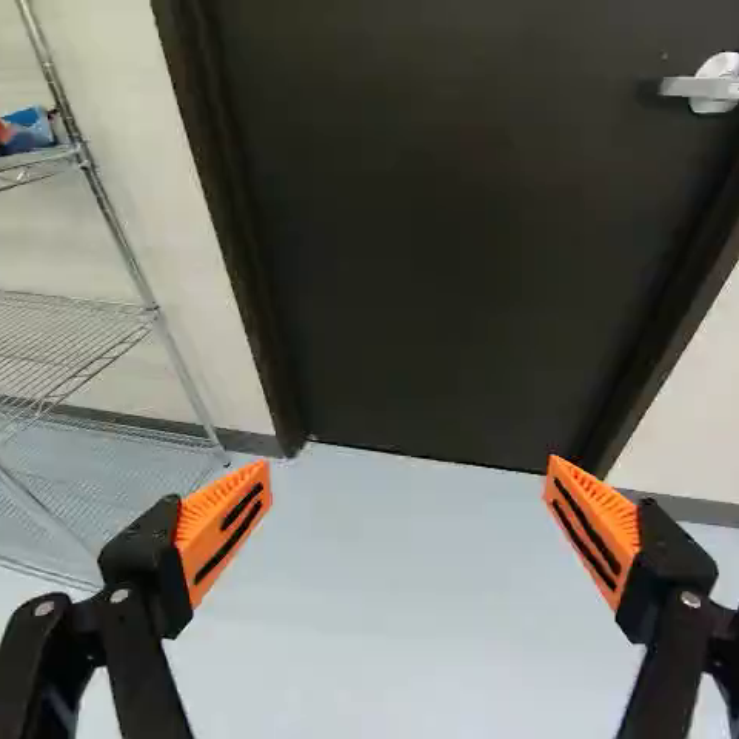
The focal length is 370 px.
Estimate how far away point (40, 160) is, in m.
0.561
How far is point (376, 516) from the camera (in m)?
1.083
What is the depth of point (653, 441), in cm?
94.1
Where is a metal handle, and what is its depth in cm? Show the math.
Position in the image: (716, 88)
Endpoints: (699, 69), (718, 111)
Span in pixels = sqrt((718 - 699)^2 + (111 - 69)^2) = 46 px
Real span: about 6.9 cm
Depth = focal length * real span / span in pixels = 370 * 6.9 / 46 = 55.5 cm
